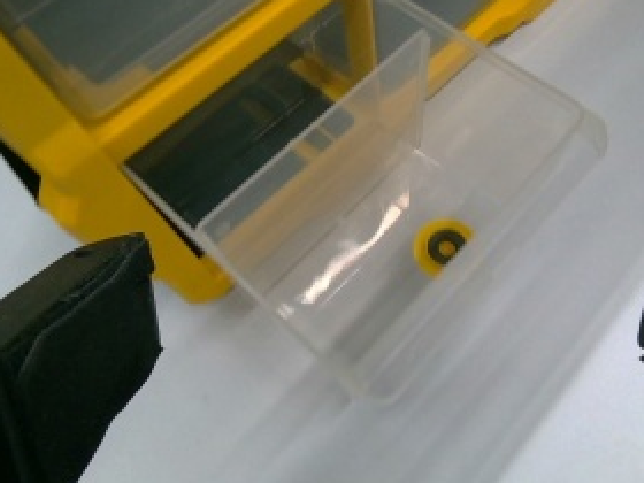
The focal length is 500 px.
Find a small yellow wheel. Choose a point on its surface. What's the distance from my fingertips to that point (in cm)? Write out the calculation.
Where the fingertips would meet: at (408, 257), depth ≈ 11.2 cm
Small yellow wheel: at (442, 235), depth ≈ 23.4 cm
Forward = object depth - fingertip depth = 23.4 - 11.2 = 12.2 cm
Right of the fingertips ≈ 2.7 cm
Down from the fingertips ≈ -0.8 cm
Straight-line distance = √(forward² + right² + down²) = √(12.2² + 2.7² + (-0.8)²) = 12.5 cm
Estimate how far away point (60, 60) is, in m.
0.13
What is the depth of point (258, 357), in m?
0.24
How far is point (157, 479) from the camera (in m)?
0.22
